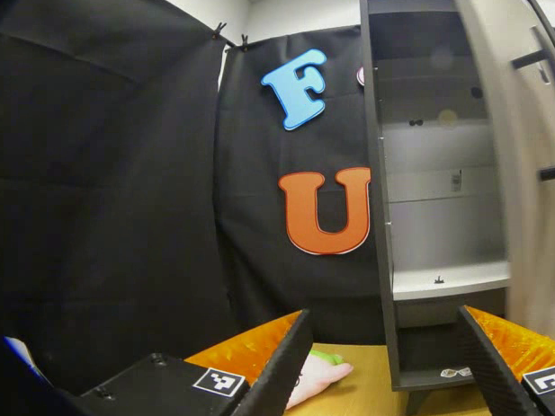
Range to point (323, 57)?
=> Estimated at 93.0 centimeters.
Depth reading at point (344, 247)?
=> 81.5 centimeters.
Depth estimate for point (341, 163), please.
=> Roughly 84.6 centimeters.
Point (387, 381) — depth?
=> 55.5 centimeters or so.
